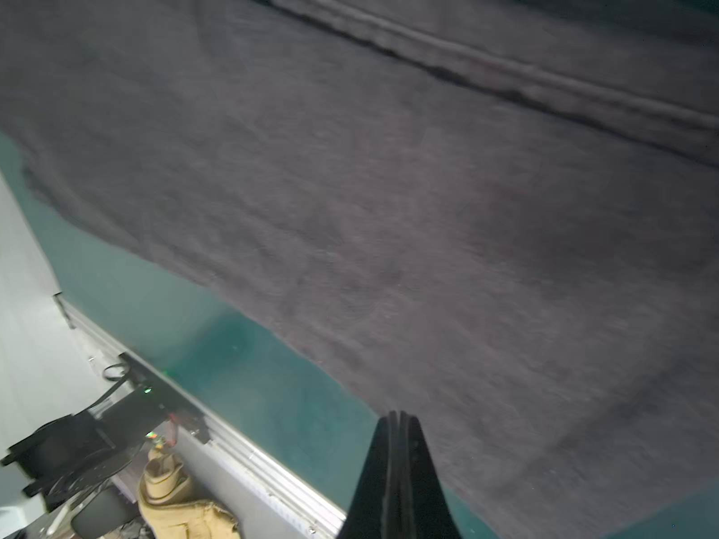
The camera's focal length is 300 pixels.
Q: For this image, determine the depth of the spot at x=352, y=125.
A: 125 millimetres
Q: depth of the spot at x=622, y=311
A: 103 millimetres
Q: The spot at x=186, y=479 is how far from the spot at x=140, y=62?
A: 689 millimetres
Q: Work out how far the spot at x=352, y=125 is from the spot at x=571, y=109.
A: 79 millimetres
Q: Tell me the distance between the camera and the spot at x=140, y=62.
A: 183 millimetres
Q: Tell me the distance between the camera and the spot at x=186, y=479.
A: 621 millimetres
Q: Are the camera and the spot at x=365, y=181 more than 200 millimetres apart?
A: nope
